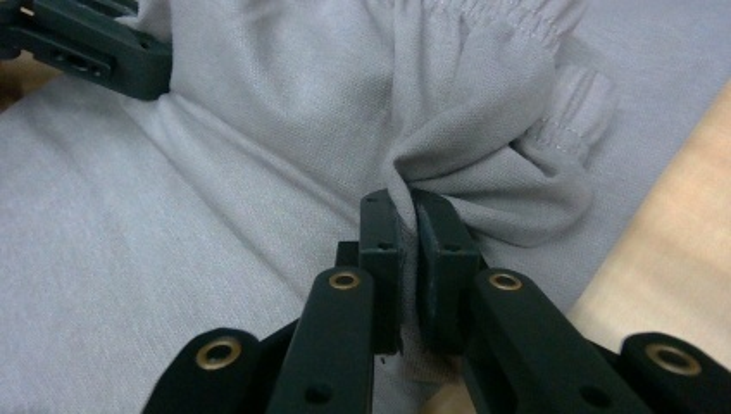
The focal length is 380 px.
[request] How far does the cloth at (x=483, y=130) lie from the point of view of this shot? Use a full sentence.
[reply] Relative to the camera, the cloth at (x=483, y=130) sits at a depth of 9.5cm.
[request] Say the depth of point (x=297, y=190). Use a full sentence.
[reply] The z-distance from the camera to point (x=297, y=190) is 10.8cm.
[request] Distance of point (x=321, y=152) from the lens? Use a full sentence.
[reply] Looking through the camera, point (x=321, y=152) is about 10.6cm away.
